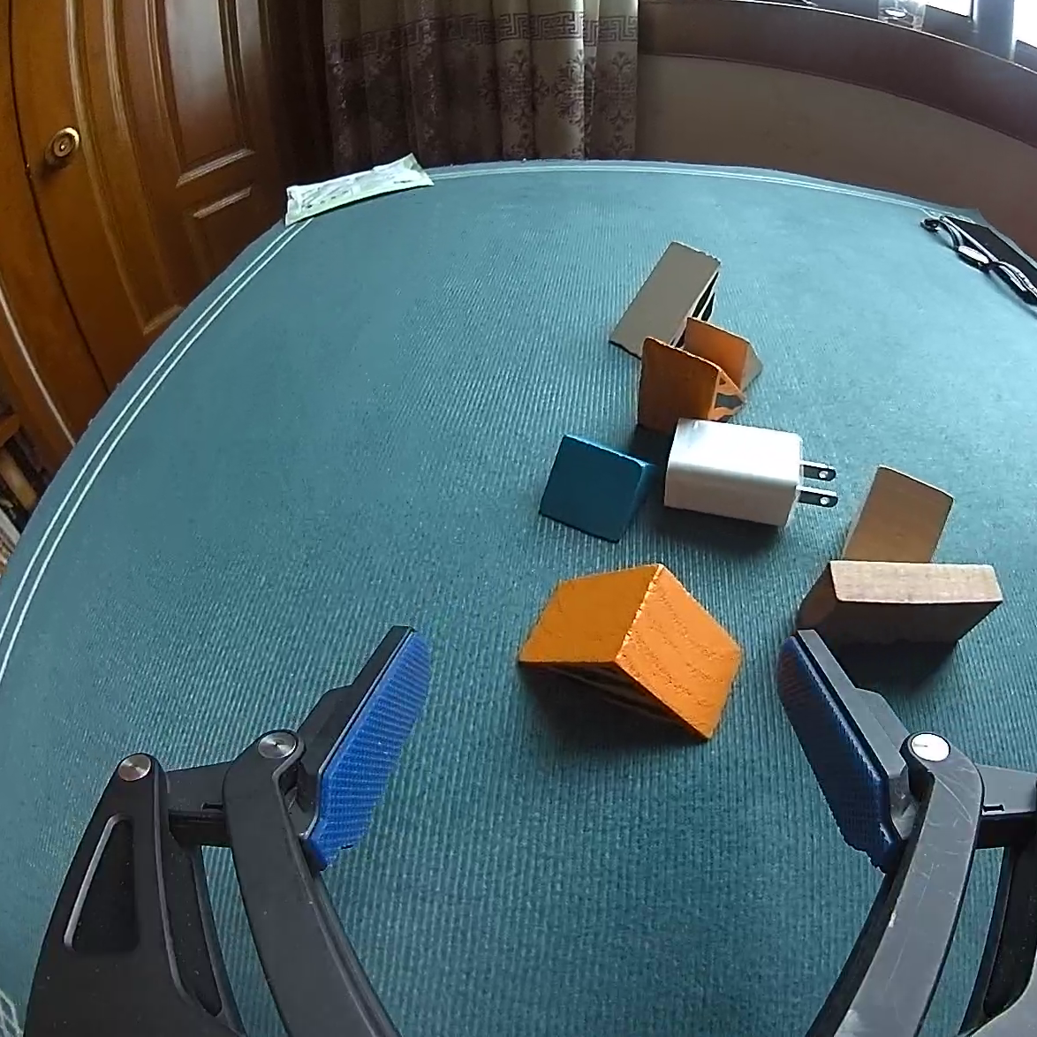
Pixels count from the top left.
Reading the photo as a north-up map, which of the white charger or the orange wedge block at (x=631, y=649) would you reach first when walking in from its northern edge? the white charger
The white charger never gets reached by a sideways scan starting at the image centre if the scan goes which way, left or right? left
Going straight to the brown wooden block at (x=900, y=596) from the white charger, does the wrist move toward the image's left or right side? right
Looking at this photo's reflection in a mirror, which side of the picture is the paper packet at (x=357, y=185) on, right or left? right
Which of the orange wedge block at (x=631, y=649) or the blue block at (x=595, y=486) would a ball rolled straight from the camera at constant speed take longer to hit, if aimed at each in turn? the blue block
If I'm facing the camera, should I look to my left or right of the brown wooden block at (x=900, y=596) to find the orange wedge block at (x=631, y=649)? right
